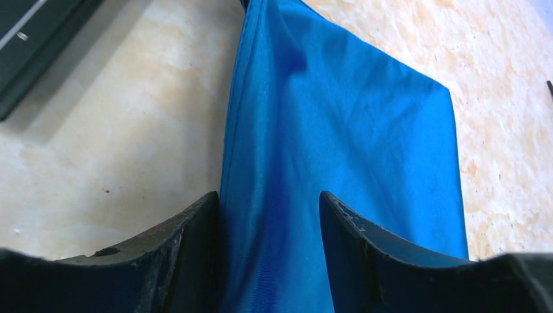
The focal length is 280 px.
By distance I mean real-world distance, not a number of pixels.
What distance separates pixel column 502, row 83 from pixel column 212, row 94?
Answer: 406 millimetres
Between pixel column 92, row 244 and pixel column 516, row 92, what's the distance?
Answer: 514 millimetres
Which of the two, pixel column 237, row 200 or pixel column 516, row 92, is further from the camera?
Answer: Pixel column 516, row 92
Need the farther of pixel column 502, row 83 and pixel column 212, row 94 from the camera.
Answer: Pixel column 502, row 83
